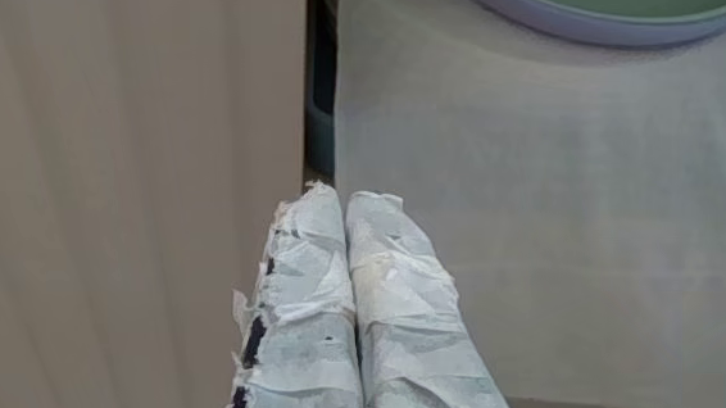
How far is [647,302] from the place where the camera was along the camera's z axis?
1.546 ft

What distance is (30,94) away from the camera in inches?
13.57

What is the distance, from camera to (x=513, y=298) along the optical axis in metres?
0.47

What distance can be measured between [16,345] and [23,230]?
109 millimetres

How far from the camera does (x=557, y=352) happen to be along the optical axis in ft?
1.65

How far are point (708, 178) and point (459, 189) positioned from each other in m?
0.12

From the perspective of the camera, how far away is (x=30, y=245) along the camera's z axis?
41.5 cm

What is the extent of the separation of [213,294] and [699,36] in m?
0.28

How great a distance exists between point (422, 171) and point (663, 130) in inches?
4.57

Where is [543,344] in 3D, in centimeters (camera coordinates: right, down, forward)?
(10.3, 8.3, 49.7)

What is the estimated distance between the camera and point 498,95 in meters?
0.41

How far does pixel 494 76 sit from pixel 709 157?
112 millimetres

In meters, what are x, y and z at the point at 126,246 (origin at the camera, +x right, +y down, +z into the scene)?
(-0.121, 0.022, 0.418)

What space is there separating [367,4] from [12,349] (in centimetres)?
28.9

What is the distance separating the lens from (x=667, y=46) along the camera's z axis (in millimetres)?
436

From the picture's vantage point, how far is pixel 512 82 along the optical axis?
414 millimetres

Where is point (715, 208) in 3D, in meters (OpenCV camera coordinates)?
(0.173, 0.003, 0.436)

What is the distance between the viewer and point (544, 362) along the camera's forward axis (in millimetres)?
509
